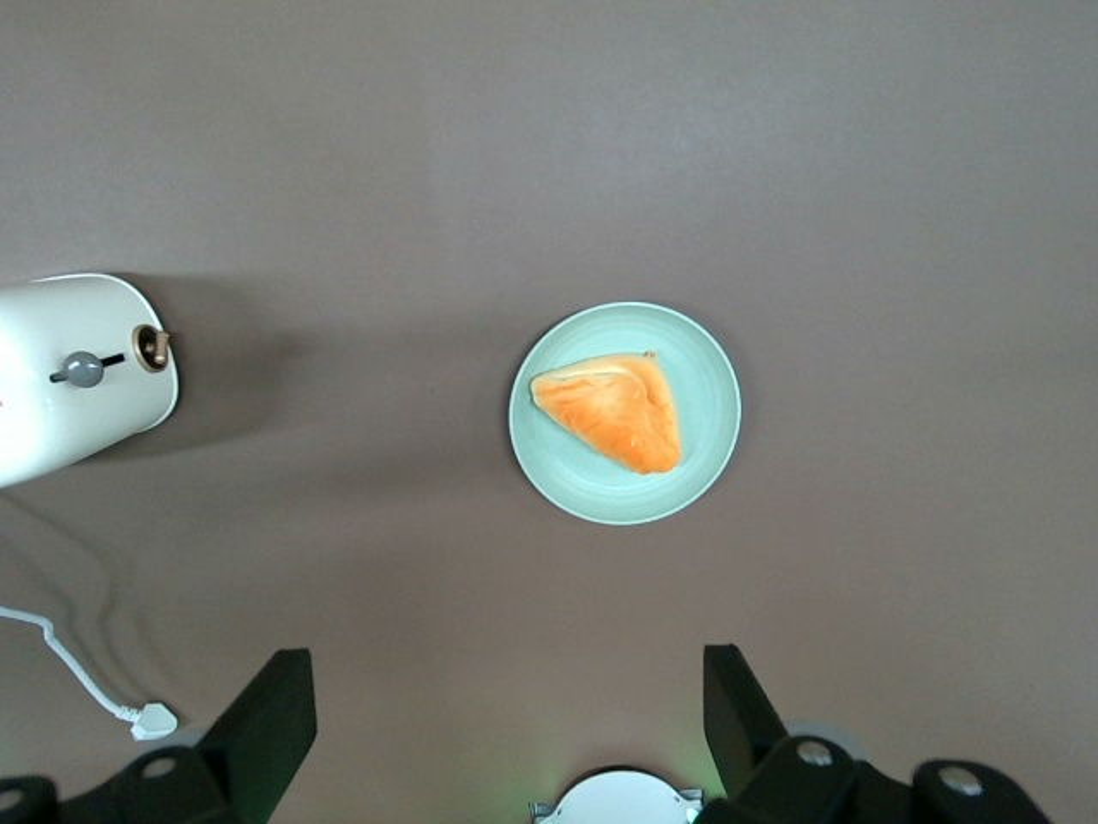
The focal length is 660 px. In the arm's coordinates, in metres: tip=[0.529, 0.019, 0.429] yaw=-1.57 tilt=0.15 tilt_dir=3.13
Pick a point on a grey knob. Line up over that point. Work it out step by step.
Grey knob: at (81, 366)
Going straight down, the gripper lands at: (546, 341)
Gap right in the image ≈ -0.302 m
Gap up in the image ≈ 0.012 m, after correcting for the viewing angle (in raw pixels, the point is below the landing spot)
Image right, in the arm's axes = (cos(yaw), sin(yaw)) = (cos(-1.57), sin(-1.57)) = (0.001, -1.000)
Image up, in the arm's axes = (-sin(yaw), cos(yaw)) = (1.000, 0.001)
Move = gap right × image right + gap up × image up = -0.302 × (0.001, -1.000) + 0.012 × (1.000, 0.001) = (0.012, 0.302) m
Goal = tip + move = (0.529, 0.019) + (0.012, 0.302) = (0.541, 0.321) m
Length of the move = √(0.012² + 0.302²) = 0.302 m
Lined up before moving (within 0.02 m)? 0.302 ≥ 0.02, so no
